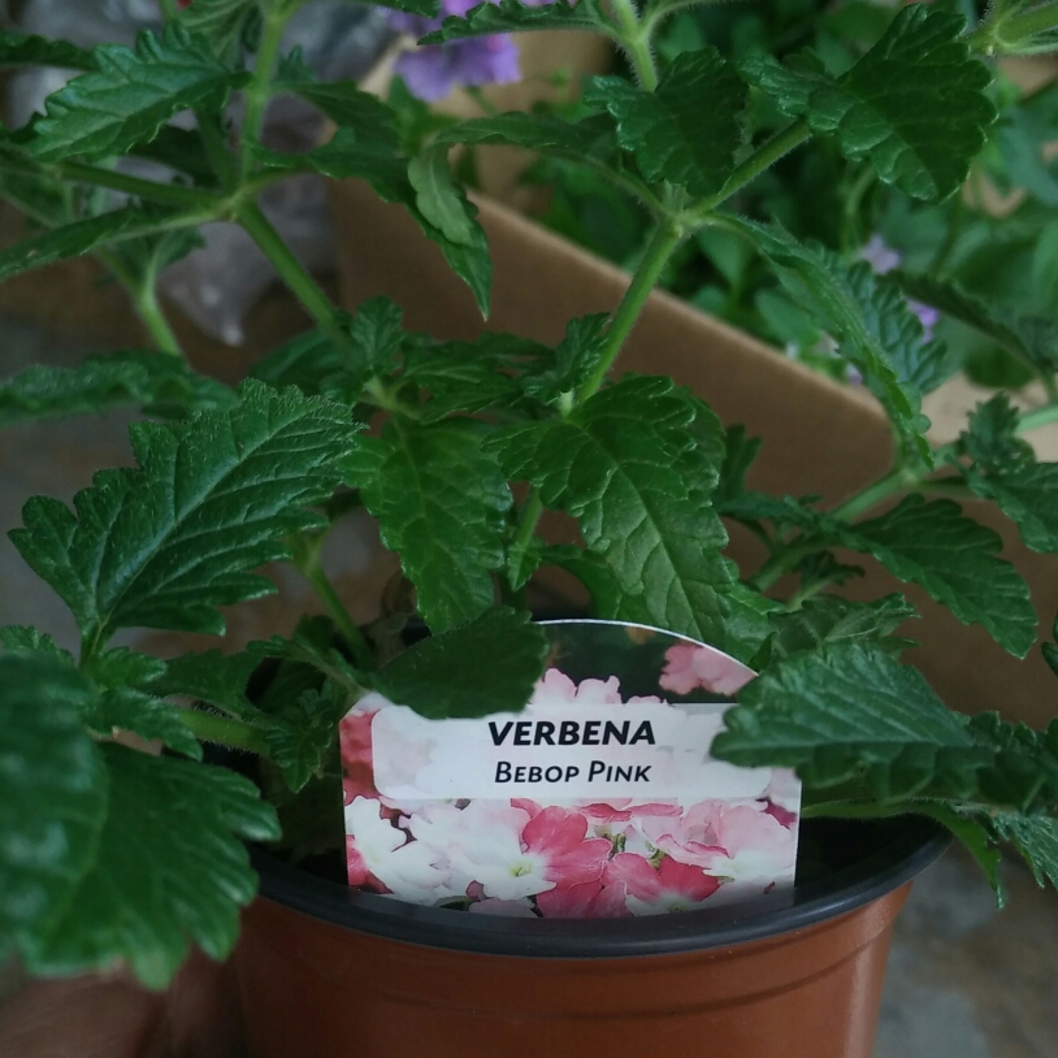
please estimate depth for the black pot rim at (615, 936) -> 24.5cm.
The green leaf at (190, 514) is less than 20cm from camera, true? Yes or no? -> No.
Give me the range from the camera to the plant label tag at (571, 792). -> 24.9cm.
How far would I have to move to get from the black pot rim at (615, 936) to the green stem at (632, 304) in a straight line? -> 9.5cm.
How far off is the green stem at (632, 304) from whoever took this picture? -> 26.6cm.
